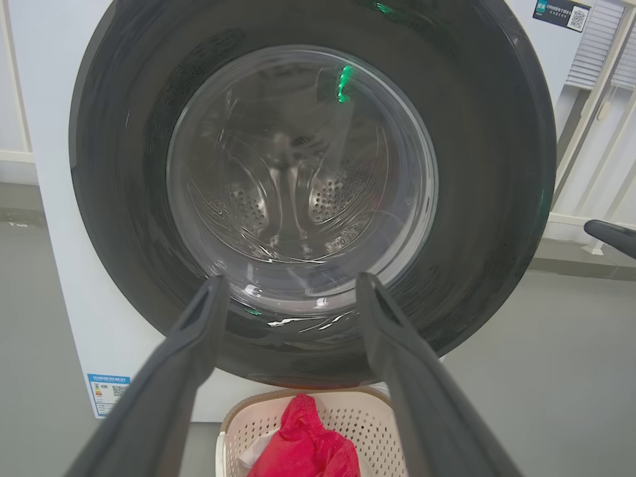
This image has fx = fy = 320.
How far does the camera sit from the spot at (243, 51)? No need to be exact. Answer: 0.32 m
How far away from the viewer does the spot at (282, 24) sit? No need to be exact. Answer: 0.32 m
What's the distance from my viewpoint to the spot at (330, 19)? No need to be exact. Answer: 0.32 m
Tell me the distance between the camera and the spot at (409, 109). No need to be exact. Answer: 0.38 m
